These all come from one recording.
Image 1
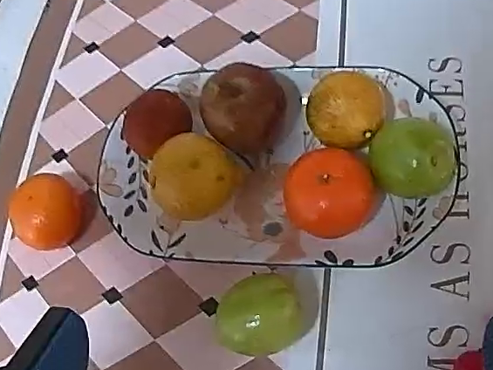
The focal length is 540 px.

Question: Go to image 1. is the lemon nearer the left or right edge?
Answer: right

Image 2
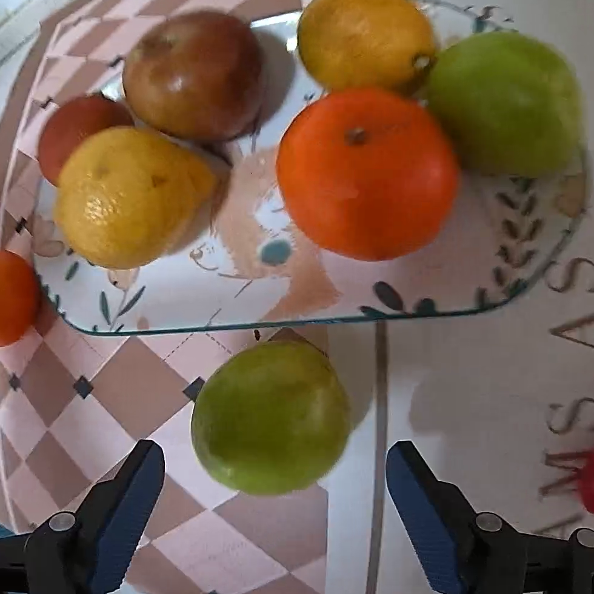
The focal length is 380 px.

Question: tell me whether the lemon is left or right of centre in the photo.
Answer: left

